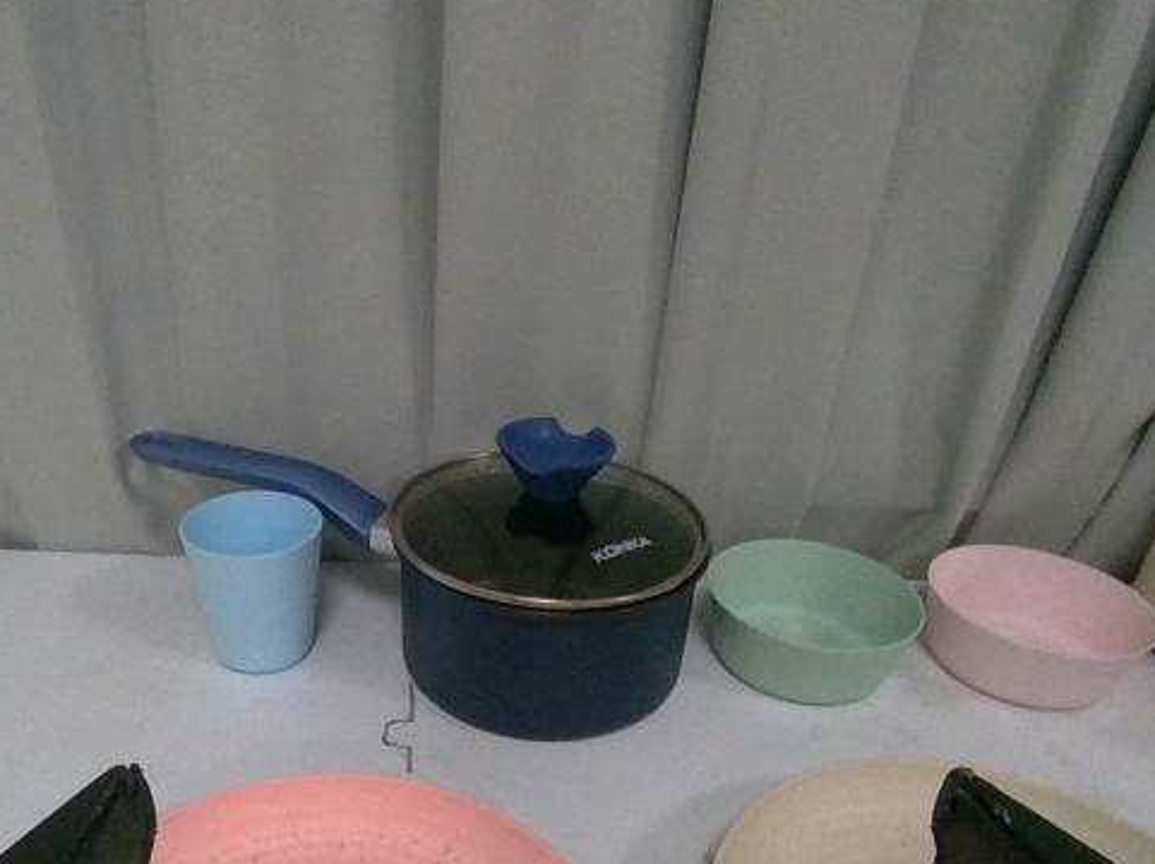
(1) The light blue cup never gets reached by a sideways scan starting at the image centre if the scan goes which way, left or right?
Solution: Right
(2) With pixel columns counted from the left edge, is the centre column minus the light blue cup's column negative or positive?
Solution: Positive
(3) Which way should the cream-beige plate at <803, 848> slide to reach the farther side edge of the photo, left or right?
Solution: Left
